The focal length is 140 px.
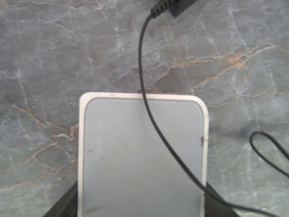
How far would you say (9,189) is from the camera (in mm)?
95

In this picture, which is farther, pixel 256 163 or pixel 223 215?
pixel 256 163

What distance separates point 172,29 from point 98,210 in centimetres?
11.3

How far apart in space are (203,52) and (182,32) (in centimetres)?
1.9

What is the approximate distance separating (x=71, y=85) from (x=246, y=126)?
0.406ft

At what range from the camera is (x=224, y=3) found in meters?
0.097

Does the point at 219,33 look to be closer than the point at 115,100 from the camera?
No

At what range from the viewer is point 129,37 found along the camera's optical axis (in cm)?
9.5

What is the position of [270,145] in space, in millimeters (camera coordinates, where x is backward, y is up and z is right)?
(-102, -24, 86)

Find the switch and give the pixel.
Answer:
(140, 156)

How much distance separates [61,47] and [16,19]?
3.5cm

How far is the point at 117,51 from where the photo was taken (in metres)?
0.095

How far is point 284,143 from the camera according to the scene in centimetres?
10.2

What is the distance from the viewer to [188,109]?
0.251ft

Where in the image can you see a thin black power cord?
(141, 71)

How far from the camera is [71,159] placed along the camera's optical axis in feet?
0.317

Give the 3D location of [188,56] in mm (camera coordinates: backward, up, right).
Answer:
(-97, 33, 30)

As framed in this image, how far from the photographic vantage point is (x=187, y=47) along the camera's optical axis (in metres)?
0.097
